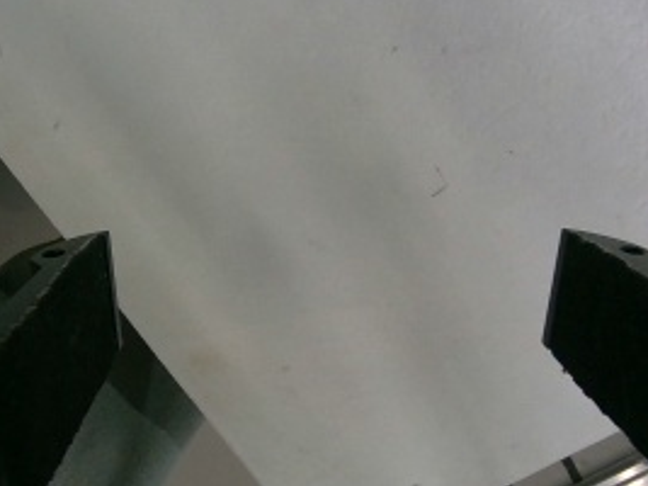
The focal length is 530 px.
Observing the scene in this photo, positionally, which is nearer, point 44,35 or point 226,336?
point 44,35

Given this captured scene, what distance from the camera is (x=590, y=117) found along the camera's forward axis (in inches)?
6.32

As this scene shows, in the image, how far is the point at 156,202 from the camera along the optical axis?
152 millimetres

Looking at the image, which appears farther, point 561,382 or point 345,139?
point 561,382

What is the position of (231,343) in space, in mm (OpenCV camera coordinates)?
(-30, 32, 167)

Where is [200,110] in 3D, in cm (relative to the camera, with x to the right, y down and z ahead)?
(-3.5, -3.7, 14.6)

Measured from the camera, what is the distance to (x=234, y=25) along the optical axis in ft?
0.463

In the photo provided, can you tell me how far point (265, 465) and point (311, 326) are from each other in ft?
0.176

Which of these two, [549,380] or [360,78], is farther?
[549,380]

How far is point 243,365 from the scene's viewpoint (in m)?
0.170

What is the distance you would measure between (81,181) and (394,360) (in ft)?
0.369

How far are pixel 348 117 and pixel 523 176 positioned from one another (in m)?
0.056

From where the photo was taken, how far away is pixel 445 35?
0.489 ft

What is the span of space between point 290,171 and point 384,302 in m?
0.051

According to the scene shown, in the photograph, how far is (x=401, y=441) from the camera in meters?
0.184

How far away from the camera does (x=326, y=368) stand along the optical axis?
0.173 meters

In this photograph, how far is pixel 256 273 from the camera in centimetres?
16.2

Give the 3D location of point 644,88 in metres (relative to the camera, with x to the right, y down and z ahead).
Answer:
(0.092, -0.045, 0.160)

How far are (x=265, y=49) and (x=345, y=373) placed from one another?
10.3cm

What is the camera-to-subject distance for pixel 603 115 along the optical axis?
0.527ft
